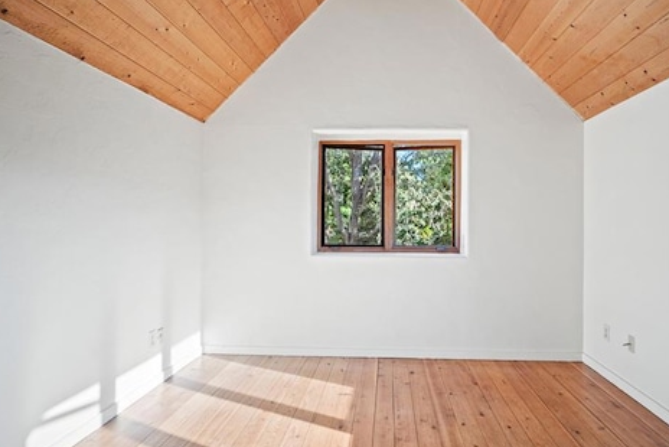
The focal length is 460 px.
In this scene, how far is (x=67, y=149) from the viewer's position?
2330mm

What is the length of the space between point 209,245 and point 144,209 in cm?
88

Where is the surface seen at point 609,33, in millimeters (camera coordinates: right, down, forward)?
(1525, -1051, 2431)

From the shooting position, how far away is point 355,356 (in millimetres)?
3652

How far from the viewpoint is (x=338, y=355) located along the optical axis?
3673 millimetres

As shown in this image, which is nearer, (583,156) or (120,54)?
(120,54)

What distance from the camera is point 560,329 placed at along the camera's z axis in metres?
3.45

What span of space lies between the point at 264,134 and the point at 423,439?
8.36 ft

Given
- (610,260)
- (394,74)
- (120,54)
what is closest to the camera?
(120,54)

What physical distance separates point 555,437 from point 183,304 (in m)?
2.63

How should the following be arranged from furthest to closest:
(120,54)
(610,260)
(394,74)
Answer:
1. (394,74)
2. (610,260)
3. (120,54)

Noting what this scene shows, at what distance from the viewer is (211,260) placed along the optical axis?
381 centimetres

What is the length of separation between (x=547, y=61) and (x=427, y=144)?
1.09m

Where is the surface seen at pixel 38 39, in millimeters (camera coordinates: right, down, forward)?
(-1283, -800, 2149)

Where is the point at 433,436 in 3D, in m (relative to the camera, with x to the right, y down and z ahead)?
(0.51, 1.10, 2.31)

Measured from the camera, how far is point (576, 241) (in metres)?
3.44

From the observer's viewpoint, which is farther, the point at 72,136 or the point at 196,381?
the point at 196,381

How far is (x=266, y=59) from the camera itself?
12.2 ft

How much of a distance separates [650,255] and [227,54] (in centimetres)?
301

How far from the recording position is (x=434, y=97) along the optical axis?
3.60 meters

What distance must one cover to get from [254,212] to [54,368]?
184 cm

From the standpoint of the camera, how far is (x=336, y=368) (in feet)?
11.2

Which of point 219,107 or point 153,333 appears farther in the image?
point 219,107
